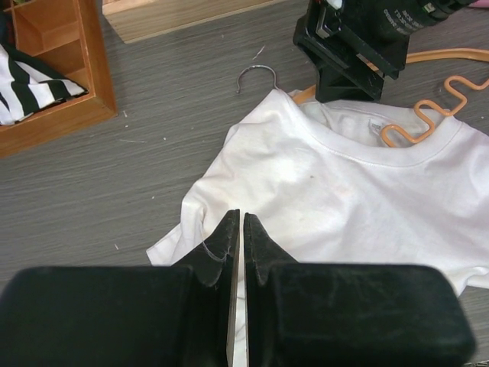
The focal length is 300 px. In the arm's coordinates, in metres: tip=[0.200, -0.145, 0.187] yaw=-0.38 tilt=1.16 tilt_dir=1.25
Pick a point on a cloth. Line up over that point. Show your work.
Cloth: at (337, 196)
Going straight down, the gripper lands at: (263, 246)
Error right in the image ≈ 0.073 m
Error up in the image ≈ 0.044 m
Image right, in the arm's axes = (cos(yaw), sin(yaw)) = (cos(-0.38), sin(-0.38)) = (0.929, -0.371)
Image up, in the arm's axes = (-sin(yaw), cos(yaw)) = (0.371, 0.929)
Move = error right * image right + error up * image up = 0.073 * (0.929, -0.371) + 0.044 * (0.371, 0.929) = (0.084, 0.014) m
Target = tip + move = (0.200, -0.145) + (0.084, 0.014) = (0.284, -0.131) m
Length of the move = sqrt(0.084^2 + 0.014^2) = 0.085 m
Lined up before the move (within 0.02 m)? 0.085 >= 0.02, so no
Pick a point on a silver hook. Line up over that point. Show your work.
Silver hook: at (254, 66)
Going straight down, the gripper lands at: (263, 246)
Error right in the image ≈ -0.010 m
Error up in the image ≈ 0.218 m
Image right, in the arm's axes = (cos(yaw), sin(yaw)) = (cos(-0.38), sin(-0.38)) = (0.929, -0.371)
Image up, in the arm's axes = (-sin(yaw), cos(yaw)) = (0.371, 0.929)
Move = error right * image right + error up * image up = -0.010 * (0.929, -0.371) + 0.218 * (0.371, 0.929) = (0.072, 0.206) m
Target = tip + move = (0.200, -0.145) + (0.072, 0.206) = (0.272, 0.061) m
Length of the move = sqrt(0.072^2 + 0.206^2) = 0.218 m
Lined up before the move (within 0.02 m)? 0.218 >= 0.02, so no
